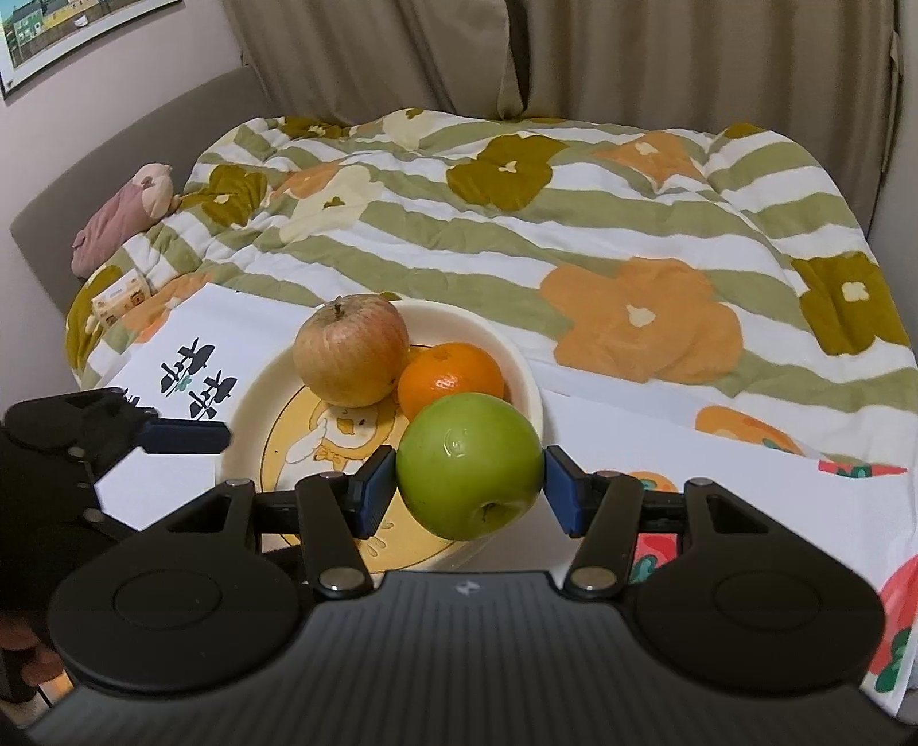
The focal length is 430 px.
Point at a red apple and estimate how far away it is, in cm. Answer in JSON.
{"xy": [350, 349], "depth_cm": 23.4}
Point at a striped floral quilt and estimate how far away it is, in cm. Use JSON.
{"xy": [574, 229], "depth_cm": 66.0}
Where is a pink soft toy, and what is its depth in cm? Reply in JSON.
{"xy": [123, 220], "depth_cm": 84.9}
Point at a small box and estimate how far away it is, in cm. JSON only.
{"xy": [117, 299], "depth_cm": 75.0}
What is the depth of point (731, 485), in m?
0.198
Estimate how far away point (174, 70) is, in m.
1.030
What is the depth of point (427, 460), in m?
0.122
